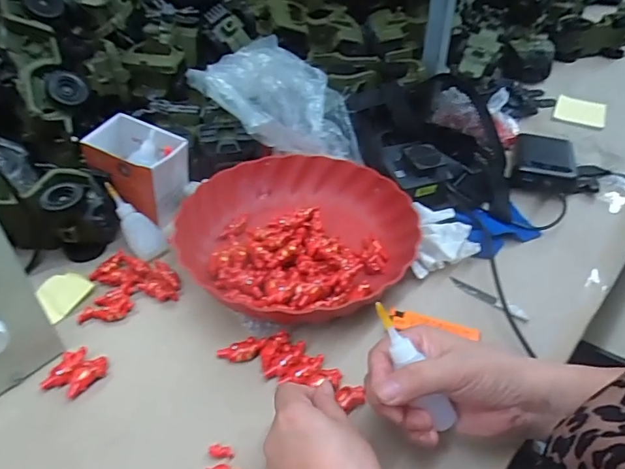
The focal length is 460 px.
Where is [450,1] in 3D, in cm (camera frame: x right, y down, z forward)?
(22.7, -38.2, 77.2)

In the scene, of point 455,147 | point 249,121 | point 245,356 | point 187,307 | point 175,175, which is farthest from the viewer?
point 455,147

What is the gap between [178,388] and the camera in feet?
1.275

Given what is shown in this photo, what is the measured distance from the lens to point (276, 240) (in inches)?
18.84

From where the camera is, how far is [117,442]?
353mm

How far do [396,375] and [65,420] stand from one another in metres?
0.262

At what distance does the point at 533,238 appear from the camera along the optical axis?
0.545 m

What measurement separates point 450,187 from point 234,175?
0.267 meters

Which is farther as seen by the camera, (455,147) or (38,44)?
(455,147)

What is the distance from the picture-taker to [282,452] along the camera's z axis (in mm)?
280

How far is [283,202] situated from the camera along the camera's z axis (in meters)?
0.573

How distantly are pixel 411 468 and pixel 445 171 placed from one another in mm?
342

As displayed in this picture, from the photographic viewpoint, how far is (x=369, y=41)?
88.1 cm

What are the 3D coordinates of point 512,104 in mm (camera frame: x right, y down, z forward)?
(350, -228, 826)

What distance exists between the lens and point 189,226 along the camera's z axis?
0.505 meters

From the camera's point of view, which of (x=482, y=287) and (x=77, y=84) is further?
(x=77, y=84)

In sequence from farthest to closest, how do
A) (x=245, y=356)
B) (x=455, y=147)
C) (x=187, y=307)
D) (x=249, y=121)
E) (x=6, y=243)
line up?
(x=455, y=147) > (x=249, y=121) > (x=187, y=307) > (x=245, y=356) > (x=6, y=243)

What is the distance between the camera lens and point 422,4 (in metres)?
0.919

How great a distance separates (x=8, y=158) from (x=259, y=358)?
0.427m

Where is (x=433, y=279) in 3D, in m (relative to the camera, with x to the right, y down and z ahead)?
(0.128, 0.047, 0.496)

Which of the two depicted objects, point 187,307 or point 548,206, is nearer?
point 187,307

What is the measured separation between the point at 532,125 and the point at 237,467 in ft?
2.376

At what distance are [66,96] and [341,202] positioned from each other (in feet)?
1.147
